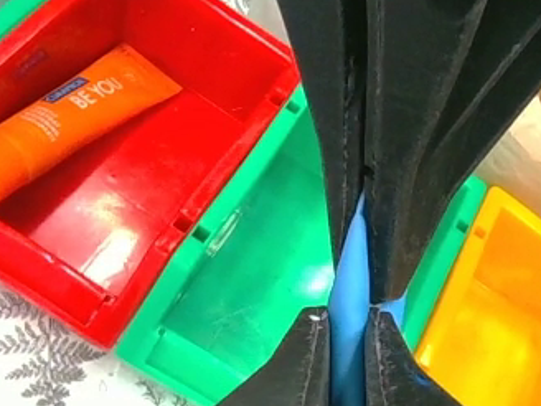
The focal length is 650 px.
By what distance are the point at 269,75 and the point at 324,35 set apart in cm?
26.6

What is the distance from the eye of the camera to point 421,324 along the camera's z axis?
313 millimetres

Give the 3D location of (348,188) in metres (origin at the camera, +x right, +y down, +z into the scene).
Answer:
(0.016, -0.003, 0.129)

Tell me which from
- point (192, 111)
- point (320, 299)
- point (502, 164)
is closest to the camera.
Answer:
point (502, 164)

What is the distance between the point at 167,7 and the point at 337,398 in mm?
296

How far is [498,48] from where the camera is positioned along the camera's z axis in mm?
122

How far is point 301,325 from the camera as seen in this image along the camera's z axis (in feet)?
0.420

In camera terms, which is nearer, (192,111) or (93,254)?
(93,254)

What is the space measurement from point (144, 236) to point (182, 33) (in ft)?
0.386

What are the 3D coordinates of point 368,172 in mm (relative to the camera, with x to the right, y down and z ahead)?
(20, -6, 128)

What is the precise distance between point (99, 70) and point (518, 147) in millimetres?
242

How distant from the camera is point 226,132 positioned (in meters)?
0.417

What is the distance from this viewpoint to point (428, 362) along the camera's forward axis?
0.995 feet

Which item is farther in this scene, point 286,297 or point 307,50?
point 286,297

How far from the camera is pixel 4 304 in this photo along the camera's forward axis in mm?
346

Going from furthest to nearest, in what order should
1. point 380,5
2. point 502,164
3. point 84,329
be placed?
point 502,164 > point 84,329 > point 380,5

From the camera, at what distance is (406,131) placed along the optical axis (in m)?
0.113

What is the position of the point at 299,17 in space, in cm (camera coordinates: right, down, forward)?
(0.5, -3.2, 11.3)

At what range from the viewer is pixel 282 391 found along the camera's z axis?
0.094 metres

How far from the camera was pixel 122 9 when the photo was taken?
1.273 feet

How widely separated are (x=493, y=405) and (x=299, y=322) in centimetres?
30.4

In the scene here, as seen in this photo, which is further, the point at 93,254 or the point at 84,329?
the point at 93,254

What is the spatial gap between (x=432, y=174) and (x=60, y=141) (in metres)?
0.250
